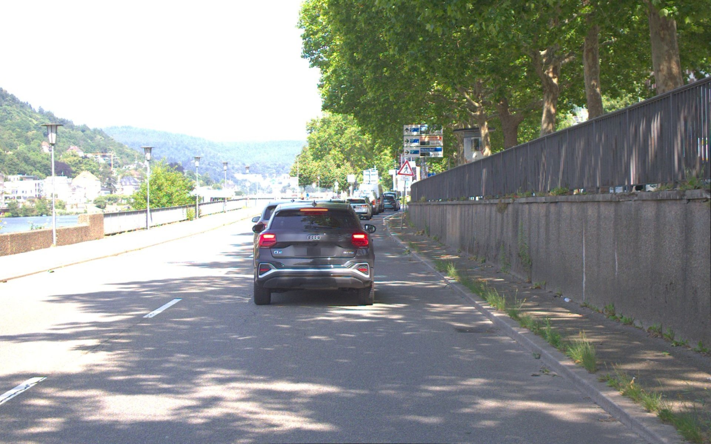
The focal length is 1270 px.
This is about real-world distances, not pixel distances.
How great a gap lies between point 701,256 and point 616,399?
8.45 ft

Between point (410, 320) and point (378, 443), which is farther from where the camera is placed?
point (410, 320)

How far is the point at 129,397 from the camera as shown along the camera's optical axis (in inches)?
395

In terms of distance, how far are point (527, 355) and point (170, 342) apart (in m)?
3.88

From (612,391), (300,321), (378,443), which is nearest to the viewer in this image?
(378,443)

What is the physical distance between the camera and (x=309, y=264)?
17.9 meters

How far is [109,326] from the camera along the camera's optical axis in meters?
15.7

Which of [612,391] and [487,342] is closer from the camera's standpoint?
[612,391]

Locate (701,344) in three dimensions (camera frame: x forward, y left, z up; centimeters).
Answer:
(1141, -313, -114)

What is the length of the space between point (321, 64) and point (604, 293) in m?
51.1

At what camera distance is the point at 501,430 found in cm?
854

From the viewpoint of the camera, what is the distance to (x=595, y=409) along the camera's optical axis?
9.49m

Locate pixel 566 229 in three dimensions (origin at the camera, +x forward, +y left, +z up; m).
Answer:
(19.04, -3.19, -0.19)

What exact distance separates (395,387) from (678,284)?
326 cm

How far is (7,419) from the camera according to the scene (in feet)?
29.4

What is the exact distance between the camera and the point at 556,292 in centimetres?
1935

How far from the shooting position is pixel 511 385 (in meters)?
10.8

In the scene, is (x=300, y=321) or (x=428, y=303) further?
(x=428, y=303)

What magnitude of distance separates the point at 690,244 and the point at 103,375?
18.0 feet

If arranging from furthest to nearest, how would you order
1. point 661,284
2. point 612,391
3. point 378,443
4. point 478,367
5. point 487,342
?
point 487,342
point 661,284
point 478,367
point 612,391
point 378,443

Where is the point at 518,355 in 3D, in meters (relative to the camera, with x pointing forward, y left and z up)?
(12.89, -1.68, -1.39)

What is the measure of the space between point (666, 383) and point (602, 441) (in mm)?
1890

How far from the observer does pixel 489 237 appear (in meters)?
30.0
